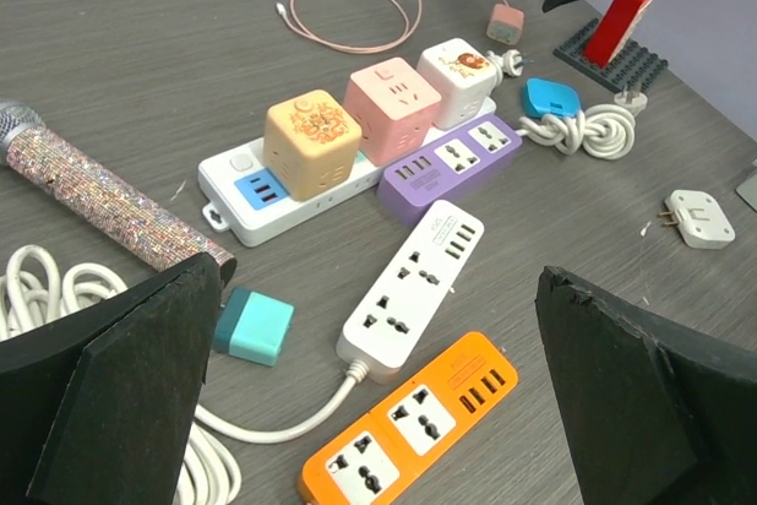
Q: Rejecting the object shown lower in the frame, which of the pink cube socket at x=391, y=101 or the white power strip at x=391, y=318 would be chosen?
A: The pink cube socket.
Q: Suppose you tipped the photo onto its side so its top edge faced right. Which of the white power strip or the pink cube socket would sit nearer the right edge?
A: The pink cube socket.
